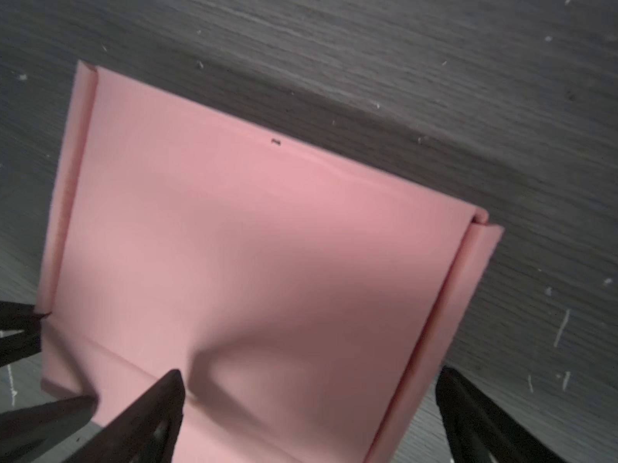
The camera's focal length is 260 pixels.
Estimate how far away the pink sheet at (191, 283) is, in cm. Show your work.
True span ≈ 15.9 cm
Opposite edges: (48, 231), (434, 373)
Apparent span = sqrt((434 - 48)^2 + (373 - 231)^2) = 411 px
Distance = focal length * true span / apparent span = 260 * 15.9 / 411 = 10.1 cm
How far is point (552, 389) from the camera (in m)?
0.114
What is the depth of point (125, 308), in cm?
10.7
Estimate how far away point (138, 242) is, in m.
0.103
